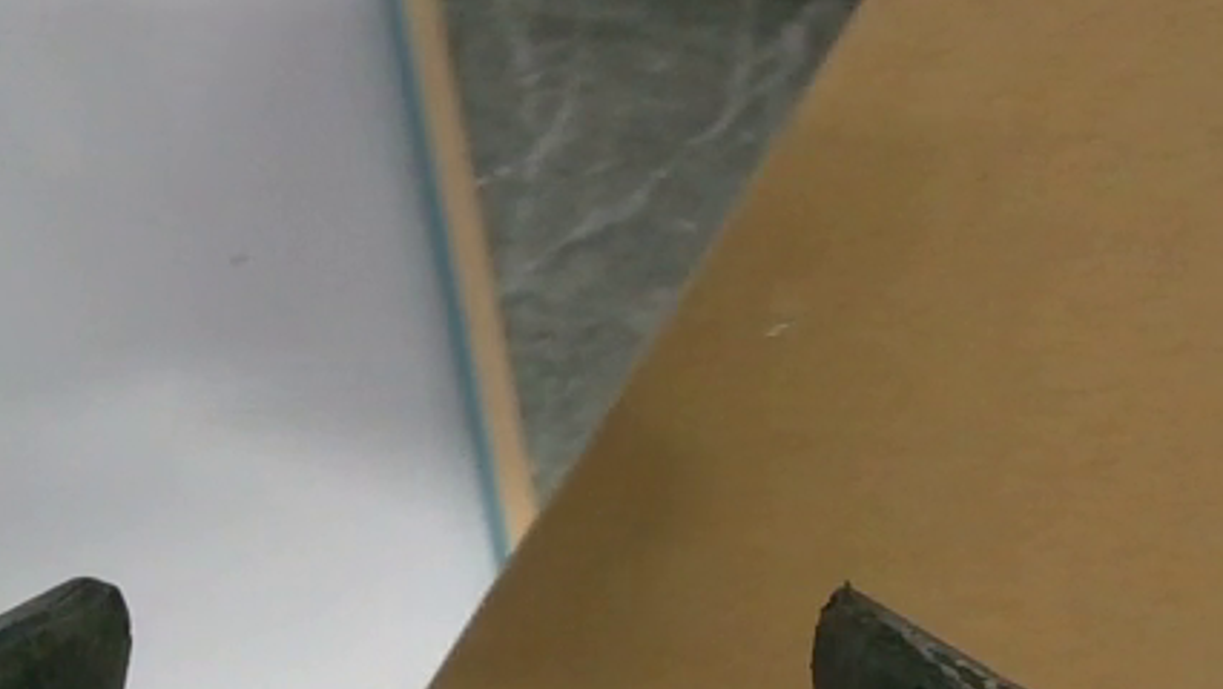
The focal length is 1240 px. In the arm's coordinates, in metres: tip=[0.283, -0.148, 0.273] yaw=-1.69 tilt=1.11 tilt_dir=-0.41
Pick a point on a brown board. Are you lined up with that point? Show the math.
Brown board: at (1189, 360)
Spot straight below the gripper: (57, 622)
Gap right in the image ≈ 0.081 m
Gap up in the image ≈ 0.032 m
Image right, in the arm's axes = (cos(yaw), sin(yaw)) = (cos(-1.69), sin(-1.69)) = (-0.119, -0.993)
Image up, in the arm's axes = (-sin(yaw), cos(yaw)) = (0.993, -0.119)
Move = gap right × image right + gap up × image up = 0.081 × (-0.119, -0.993) + 0.032 × (0.993, -0.119) = (0.022, -0.084) m
Goal = tip + move = (0.283, -0.148) + (0.022, -0.084) = (0.305, -0.232) m
Length of the move = √(0.022² + (-0.084)²) = 0.087 m
Lined up (within 0.02 m)? 0.087 ≥ 0.02, so no
